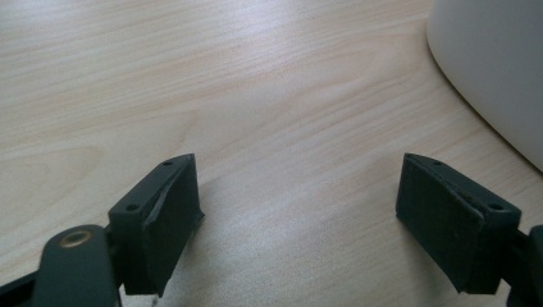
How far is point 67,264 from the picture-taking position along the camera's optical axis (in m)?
0.053

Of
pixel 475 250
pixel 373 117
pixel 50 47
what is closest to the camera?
pixel 475 250

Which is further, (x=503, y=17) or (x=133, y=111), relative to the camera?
(x=133, y=111)

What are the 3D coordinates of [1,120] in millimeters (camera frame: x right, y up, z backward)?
(-132, 16, -135)

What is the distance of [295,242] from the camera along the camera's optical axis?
10.8 cm

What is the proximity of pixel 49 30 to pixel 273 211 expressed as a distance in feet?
0.575

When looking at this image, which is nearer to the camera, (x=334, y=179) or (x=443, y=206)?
(x=443, y=206)

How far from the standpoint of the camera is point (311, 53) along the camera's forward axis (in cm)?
15.8

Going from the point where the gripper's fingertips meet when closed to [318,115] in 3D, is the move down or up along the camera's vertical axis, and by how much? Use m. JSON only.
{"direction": "up", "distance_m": 0.026}

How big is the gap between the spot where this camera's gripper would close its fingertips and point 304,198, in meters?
0.013

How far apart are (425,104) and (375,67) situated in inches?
1.31

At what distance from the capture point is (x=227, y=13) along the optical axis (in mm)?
174

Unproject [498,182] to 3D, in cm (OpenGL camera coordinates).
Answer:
(10.0, -1.3, -12.1)

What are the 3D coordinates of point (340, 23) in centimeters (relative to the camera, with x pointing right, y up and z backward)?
(4.2, 8.0, -17.1)

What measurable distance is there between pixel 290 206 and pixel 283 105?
0.173 feet

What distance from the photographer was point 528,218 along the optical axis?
107mm

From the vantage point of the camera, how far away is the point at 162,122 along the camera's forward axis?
13.5 cm

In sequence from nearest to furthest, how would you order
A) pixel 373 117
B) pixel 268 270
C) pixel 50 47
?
pixel 268 270 → pixel 373 117 → pixel 50 47

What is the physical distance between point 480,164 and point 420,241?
6.8cm

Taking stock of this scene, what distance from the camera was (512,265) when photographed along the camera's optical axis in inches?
2.41

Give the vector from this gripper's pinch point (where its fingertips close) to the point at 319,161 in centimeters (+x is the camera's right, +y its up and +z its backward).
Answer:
(1.2, 0.4, -1.2)

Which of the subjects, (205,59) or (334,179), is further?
(205,59)

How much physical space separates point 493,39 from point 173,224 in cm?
14.5

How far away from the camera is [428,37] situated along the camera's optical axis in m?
0.158

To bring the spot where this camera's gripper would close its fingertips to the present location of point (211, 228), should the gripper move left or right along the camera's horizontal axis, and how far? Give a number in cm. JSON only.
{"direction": "left", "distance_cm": 3.3}

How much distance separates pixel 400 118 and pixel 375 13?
8.2cm

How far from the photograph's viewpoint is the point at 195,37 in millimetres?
164
